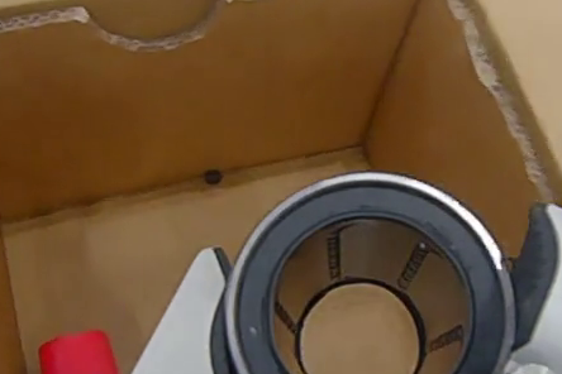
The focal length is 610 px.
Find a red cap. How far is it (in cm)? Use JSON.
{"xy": [76, 361], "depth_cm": 27.0}
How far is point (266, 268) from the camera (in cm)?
10.5
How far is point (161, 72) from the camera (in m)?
0.254
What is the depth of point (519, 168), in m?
0.227
